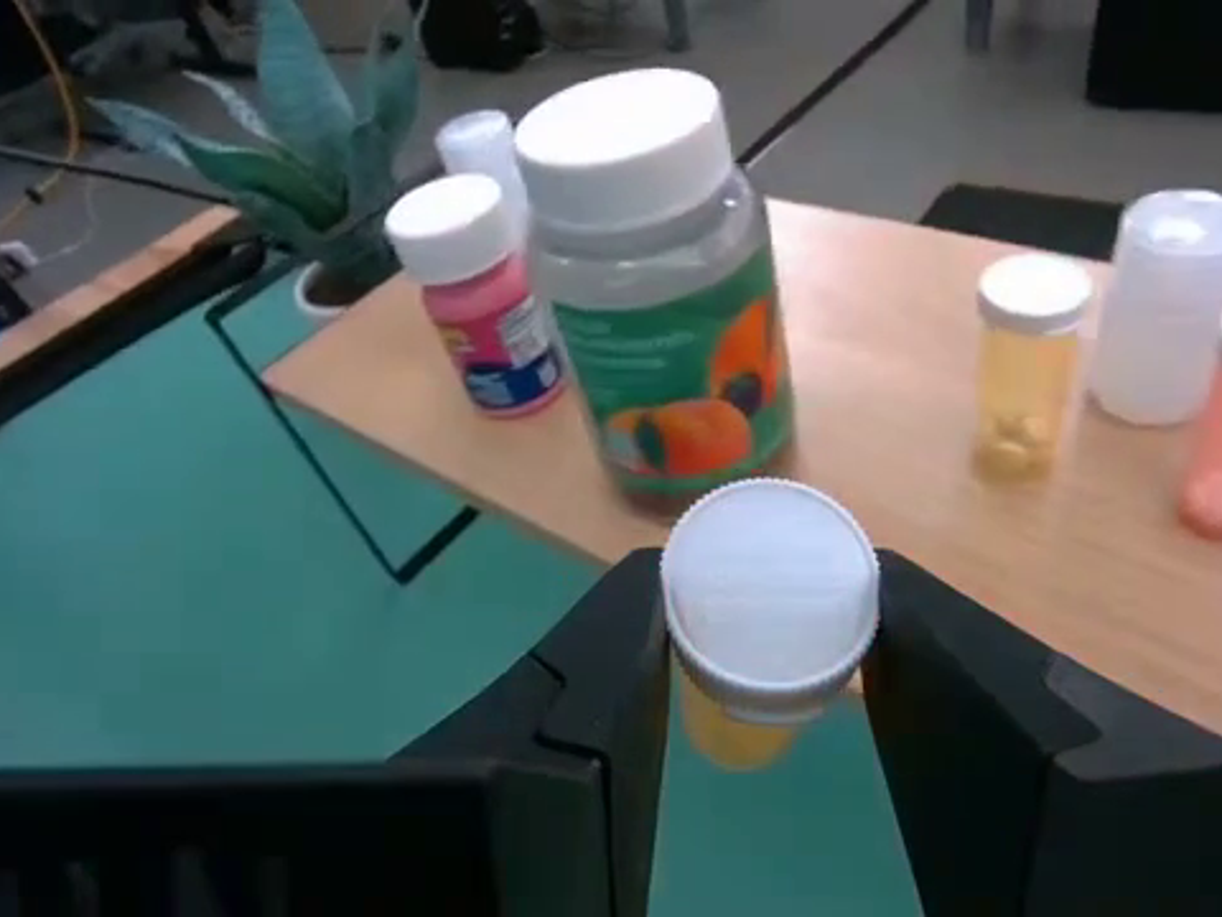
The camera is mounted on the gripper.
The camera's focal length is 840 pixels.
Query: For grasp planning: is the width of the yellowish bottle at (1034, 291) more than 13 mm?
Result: Yes.
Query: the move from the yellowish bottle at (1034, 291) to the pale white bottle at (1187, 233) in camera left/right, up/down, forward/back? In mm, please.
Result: Right 47 mm / up 19 mm / forward 16 mm.
